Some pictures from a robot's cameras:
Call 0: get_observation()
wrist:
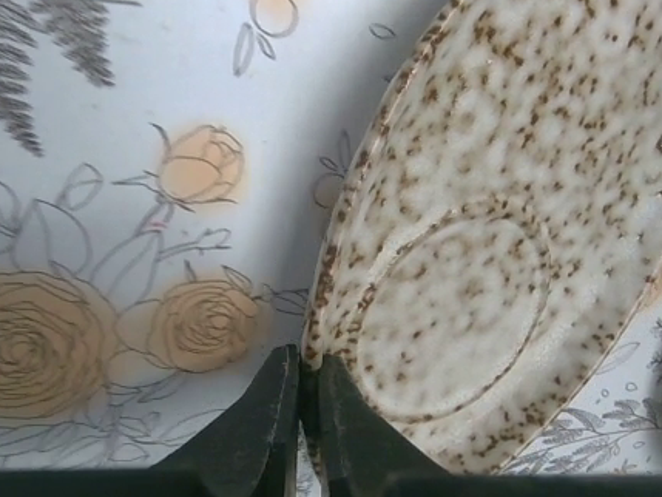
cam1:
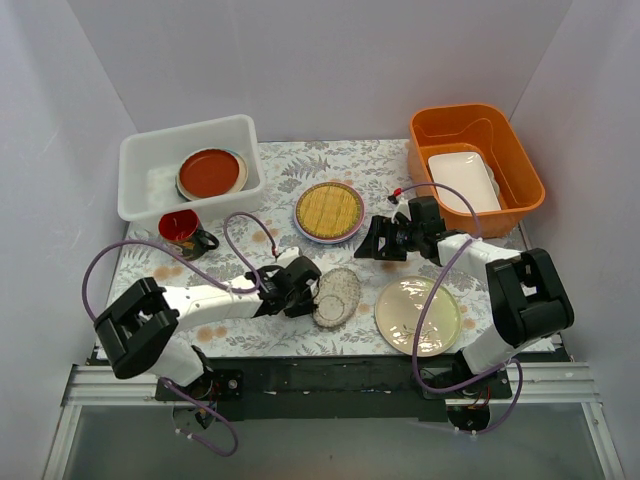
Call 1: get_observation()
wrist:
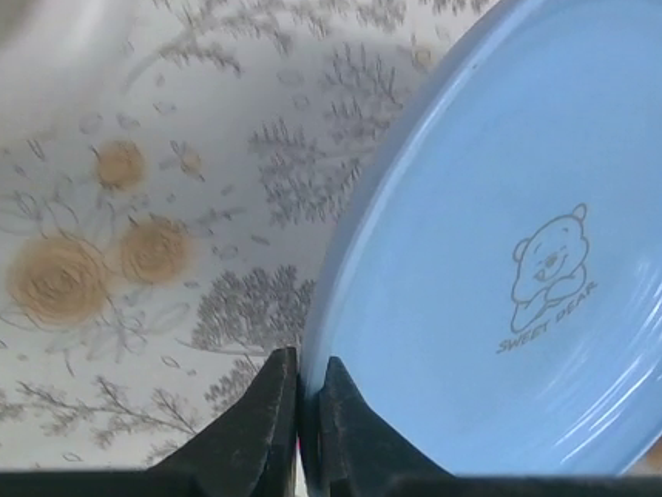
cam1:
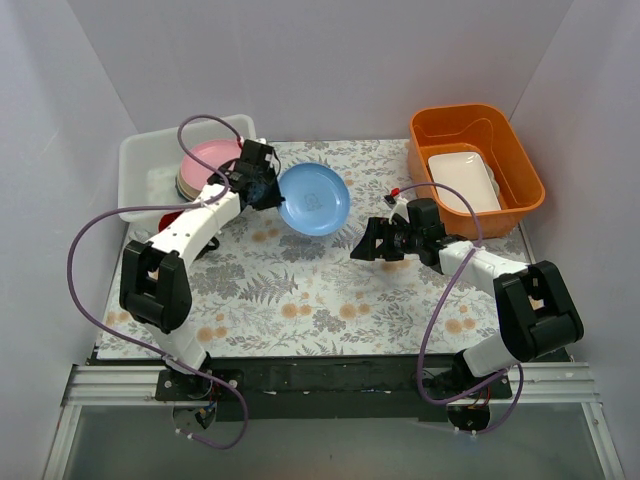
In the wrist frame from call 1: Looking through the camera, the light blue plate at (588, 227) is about 19 cm away.
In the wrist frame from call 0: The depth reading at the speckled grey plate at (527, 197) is 16 cm.
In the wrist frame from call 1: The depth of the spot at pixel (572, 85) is 15 cm.
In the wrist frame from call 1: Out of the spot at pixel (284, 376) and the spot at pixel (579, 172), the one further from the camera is the spot at pixel (579, 172).
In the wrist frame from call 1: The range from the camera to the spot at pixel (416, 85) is 29 cm.
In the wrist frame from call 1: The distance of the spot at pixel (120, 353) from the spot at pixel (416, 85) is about 18 cm.
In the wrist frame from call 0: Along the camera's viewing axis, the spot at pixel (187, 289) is 14 cm out.
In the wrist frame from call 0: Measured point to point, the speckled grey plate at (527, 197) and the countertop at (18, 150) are 12 cm apart.
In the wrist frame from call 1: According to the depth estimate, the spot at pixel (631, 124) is 17 cm from the camera.
